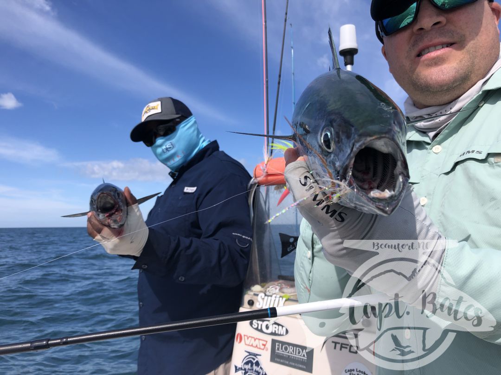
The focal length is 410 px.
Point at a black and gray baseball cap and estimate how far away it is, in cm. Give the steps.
Pixel: (158, 115)
Endpoints: (130, 132), (182, 102)
Size in pixels = √((182 - 130)² + (132 - 102)²) = 60 px
True size ≈ 18.3 cm
Depth = focal length · true size / size in pixels = 410 · 18.3 / 60 = 125.0 cm
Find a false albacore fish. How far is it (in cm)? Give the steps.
Pixel: (351, 140)
Endpoints: (329, 30), (386, 213)
Size in pixels = √((386 - 329)² + (213 - 30)²) = 192 px
True size ≈ 23.8 cm
Depth = focal length · true size / size in pixels = 410 · 23.8 / 192 = 50.8 cm
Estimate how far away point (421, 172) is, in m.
0.670
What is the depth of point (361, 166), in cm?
50.9
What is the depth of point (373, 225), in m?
0.551
